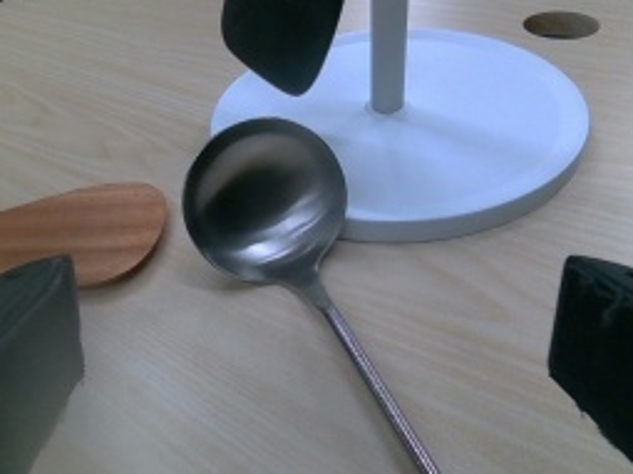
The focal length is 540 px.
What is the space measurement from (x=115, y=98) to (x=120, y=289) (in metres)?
0.194

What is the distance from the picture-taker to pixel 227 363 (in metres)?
0.205

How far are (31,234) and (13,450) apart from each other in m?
0.216

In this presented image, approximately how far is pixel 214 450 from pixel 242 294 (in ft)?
0.230

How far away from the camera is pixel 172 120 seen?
34.5cm

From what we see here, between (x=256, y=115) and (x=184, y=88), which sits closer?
(x=256, y=115)

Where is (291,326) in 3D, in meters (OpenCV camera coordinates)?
(-0.010, 0.036, 0.217)

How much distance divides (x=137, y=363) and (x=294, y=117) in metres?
0.171

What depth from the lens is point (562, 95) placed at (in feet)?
1.005

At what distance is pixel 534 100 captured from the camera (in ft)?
1.006

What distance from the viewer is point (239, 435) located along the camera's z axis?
184mm

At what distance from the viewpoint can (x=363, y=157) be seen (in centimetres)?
28.1

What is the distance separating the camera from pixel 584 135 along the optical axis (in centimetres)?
27.8

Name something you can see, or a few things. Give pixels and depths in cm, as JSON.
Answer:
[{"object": "ladle", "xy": [271, 209], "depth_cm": 22.9}]

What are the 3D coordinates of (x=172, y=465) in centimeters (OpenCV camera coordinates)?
(-4.8, 7.7, 17.7)

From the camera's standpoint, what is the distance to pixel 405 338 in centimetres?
21.0

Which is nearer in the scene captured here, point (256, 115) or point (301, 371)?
point (301, 371)

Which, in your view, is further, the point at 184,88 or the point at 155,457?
the point at 184,88
